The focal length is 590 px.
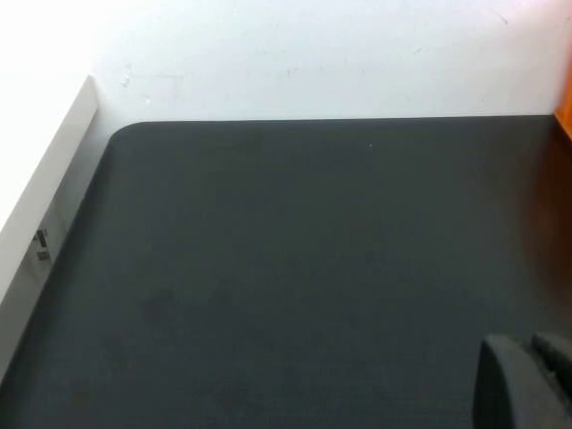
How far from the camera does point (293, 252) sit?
0.405 metres

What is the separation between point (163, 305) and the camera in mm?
370

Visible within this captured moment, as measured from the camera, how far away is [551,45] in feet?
1.639

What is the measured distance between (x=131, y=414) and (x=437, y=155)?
312 mm

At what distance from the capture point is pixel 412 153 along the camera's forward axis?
49.5 cm

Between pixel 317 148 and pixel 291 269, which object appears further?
pixel 317 148

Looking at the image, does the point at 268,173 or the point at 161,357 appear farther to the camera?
the point at 268,173

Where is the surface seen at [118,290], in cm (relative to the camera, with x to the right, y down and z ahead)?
(-10.7, 4.9, 38.1)

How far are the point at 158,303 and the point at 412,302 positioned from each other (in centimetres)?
15.8

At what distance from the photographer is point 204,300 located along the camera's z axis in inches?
14.66

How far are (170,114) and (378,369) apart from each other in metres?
0.323

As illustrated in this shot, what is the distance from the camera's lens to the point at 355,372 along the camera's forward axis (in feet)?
1.079

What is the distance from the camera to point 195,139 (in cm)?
52.0

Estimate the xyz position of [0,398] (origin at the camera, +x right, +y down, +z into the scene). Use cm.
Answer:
(-15.3, 9.9, 32.1)

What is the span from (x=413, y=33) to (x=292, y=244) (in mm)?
216

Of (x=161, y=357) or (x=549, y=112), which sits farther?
(x=549, y=112)

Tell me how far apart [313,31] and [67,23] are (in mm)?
204

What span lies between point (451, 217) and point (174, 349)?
0.709 ft

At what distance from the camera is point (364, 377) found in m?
0.326

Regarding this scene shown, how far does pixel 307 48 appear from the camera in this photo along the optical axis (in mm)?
507

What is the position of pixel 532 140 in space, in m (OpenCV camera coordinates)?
(0.207, -0.062, 0.503)
